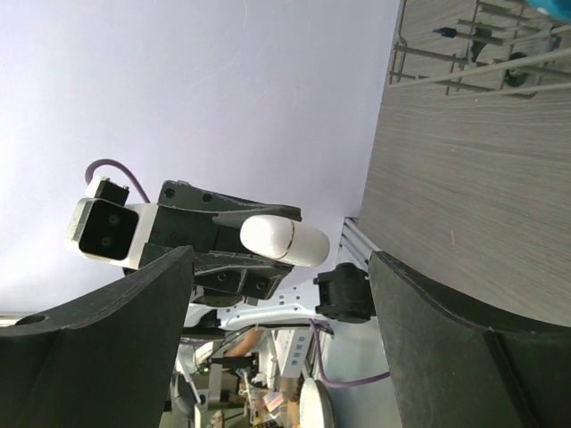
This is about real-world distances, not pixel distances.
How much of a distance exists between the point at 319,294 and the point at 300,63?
48.9cm

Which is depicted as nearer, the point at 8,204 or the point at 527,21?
the point at 527,21

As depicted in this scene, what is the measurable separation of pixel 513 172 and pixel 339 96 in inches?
18.32

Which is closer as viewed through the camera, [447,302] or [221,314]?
[447,302]

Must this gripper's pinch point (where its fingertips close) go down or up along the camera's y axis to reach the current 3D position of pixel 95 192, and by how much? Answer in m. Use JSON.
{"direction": "up", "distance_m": 0.034}

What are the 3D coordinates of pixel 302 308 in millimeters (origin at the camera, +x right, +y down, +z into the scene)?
(24, 153, 559)

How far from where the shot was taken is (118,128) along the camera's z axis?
71.4cm

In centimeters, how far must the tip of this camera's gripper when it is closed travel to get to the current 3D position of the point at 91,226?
17.7

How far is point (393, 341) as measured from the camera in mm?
111

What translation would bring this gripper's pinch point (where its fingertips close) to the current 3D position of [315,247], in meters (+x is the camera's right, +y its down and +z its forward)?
(0.018, 0.000, 0.038)

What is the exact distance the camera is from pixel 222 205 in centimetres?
25.0

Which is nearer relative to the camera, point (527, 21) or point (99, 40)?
point (527, 21)

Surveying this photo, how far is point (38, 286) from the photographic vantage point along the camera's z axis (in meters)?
0.782

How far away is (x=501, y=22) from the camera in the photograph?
1.398 ft

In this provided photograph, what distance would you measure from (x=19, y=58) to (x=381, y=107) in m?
0.705

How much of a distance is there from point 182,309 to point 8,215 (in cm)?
80.7

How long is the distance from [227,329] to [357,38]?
0.652 meters

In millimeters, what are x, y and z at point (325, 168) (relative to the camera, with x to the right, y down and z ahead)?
(91, -106, 829)

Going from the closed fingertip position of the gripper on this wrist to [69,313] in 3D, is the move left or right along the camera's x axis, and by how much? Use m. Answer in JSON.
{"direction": "left", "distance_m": 0.045}

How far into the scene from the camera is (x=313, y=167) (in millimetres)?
823

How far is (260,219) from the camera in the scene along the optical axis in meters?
0.185

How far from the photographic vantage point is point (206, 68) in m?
0.712

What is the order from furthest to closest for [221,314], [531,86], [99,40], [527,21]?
[99,40] → [221,314] → [527,21] → [531,86]

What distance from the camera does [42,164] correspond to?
0.706 metres

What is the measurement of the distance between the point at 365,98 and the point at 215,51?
0.343 meters

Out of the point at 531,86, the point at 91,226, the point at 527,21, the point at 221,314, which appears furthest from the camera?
the point at 221,314

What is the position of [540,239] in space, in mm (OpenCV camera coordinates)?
(262, 27, 357)
